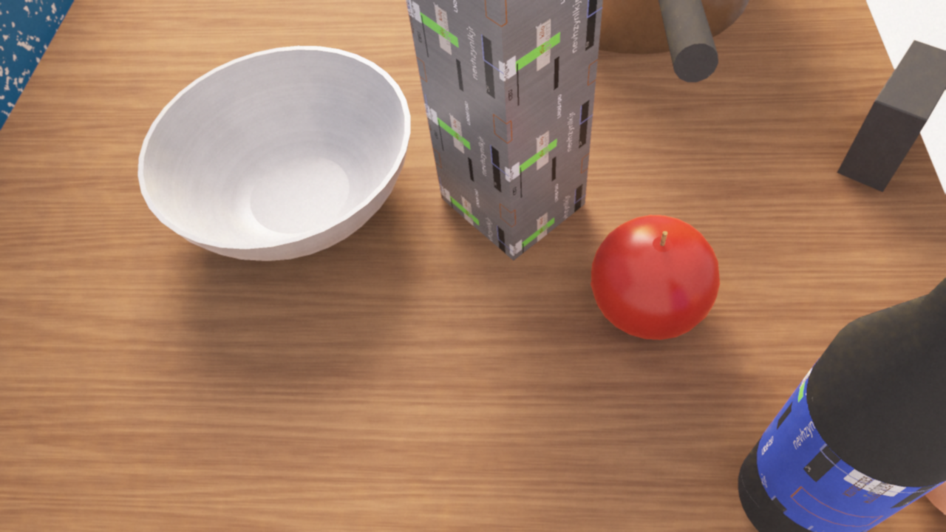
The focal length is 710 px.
If I'm looking through this camera, how far away is the box at pixel x=897, y=116?
roughly 424 millimetres
Depth reading at the point at x=707, y=55?
roughly 353 millimetres
How much distance separates the camera from the bowl at pixel x=276, y=153?
roughly 524 millimetres
Can you tell me which is farther away, the point at x=686, y=324 or the point at x=869, y=486?
the point at x=686, y=324
What is the depth value of the point at x=509, y=523?
roughly 371 millimetres
